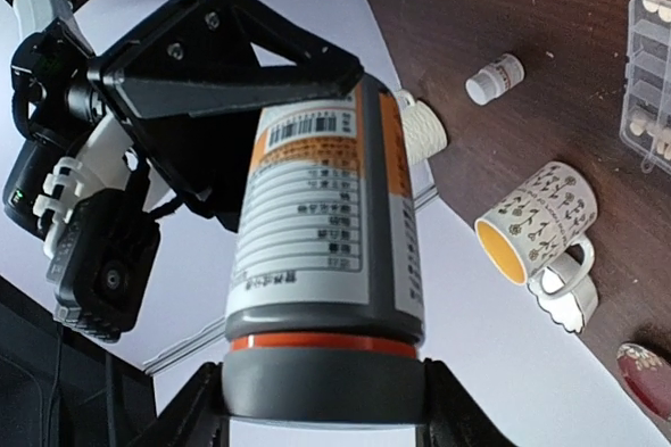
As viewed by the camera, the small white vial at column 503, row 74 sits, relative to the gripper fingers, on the right.
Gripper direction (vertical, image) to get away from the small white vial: down.
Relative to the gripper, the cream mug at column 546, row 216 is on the right.
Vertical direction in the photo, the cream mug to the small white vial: up.
